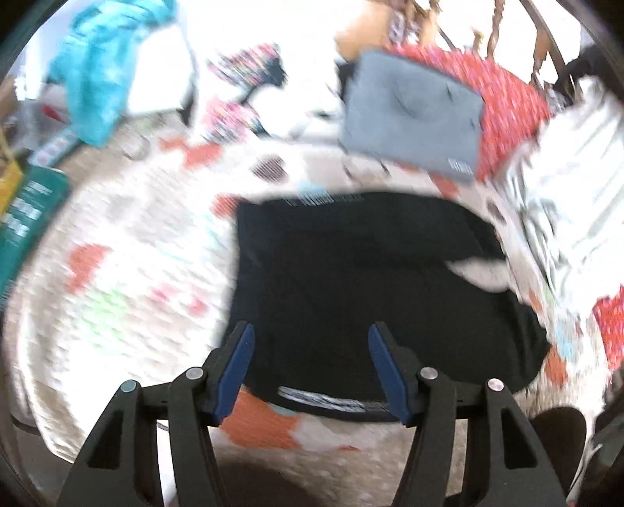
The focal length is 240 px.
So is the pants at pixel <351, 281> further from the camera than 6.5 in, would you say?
Yes
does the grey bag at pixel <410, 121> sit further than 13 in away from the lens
Yes
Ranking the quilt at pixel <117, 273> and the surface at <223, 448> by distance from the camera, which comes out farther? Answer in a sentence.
I think the quilt at pixel <117, 273>.
